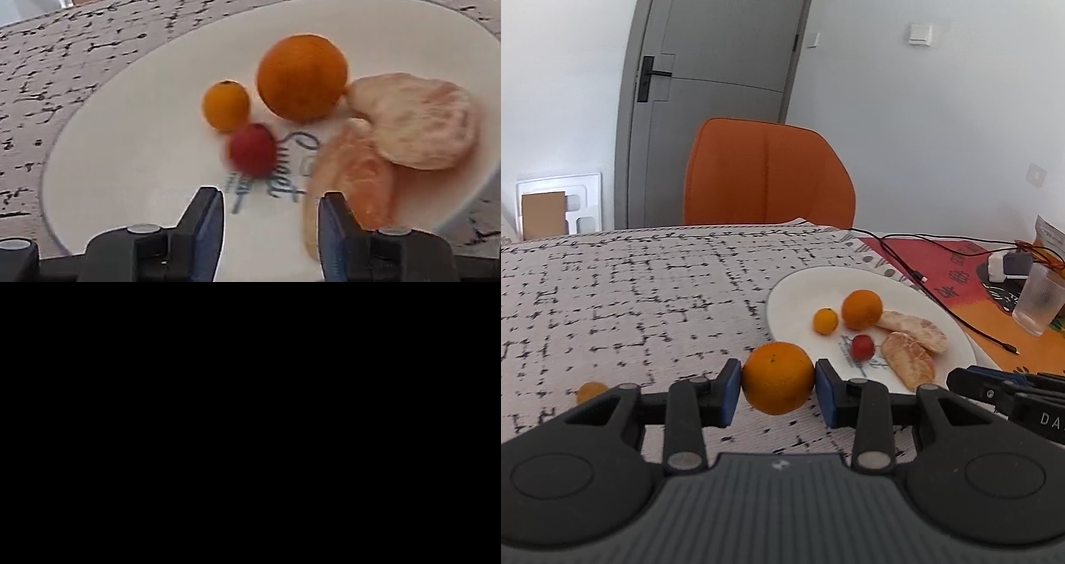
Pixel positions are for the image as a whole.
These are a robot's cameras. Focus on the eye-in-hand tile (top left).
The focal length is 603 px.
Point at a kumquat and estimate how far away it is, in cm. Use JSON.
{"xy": [225, 105], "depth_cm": 29.2}
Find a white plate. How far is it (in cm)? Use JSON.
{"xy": [123, 164], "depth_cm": 27.7}
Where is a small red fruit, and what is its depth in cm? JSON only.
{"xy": [254, 146], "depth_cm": 26.3}
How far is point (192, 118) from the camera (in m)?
0.310
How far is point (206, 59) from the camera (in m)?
0.328
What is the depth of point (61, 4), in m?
1.809
